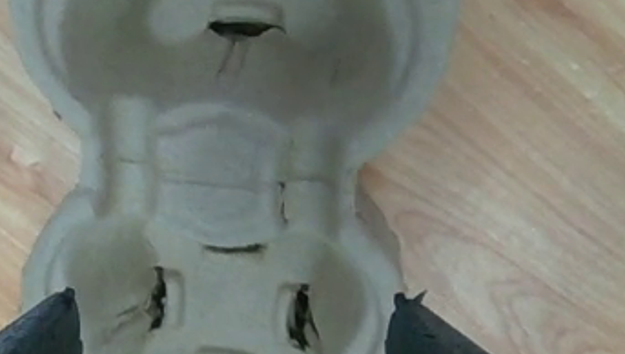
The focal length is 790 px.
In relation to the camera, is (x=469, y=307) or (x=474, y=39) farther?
(x=469, y=307)

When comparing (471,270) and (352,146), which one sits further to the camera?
(471,270)

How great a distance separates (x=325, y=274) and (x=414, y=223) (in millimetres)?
75

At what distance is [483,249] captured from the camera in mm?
283

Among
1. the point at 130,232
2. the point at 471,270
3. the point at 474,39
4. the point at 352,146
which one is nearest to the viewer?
the point at 352,146

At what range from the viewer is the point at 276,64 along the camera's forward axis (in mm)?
211

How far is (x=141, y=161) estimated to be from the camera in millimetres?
201

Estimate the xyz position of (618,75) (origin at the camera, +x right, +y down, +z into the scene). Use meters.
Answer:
(0.098, -0.032, 0.265)

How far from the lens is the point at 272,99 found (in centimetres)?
19.9

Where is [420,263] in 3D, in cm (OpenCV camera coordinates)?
(3.8, 3.1, 28.6)

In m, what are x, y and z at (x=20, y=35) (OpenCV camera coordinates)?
(-0.071, -0.035, 0.188)

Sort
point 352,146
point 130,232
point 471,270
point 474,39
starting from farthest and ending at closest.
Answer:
1. point 471,270
2. point 474,39
3. point 130,232
4. point 352,146

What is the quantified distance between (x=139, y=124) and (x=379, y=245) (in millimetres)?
69

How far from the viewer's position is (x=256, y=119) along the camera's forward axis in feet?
0.639

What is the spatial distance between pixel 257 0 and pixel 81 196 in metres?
0.073

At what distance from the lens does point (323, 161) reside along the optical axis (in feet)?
0.650

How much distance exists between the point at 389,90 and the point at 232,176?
0.144 ft

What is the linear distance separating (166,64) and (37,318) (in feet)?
0.329

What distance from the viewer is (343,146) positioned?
194mm

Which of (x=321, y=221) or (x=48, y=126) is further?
(x=48, y=126)

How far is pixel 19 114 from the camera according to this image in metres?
0.278

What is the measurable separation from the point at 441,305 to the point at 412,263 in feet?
0.064

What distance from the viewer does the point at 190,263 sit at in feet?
0.806
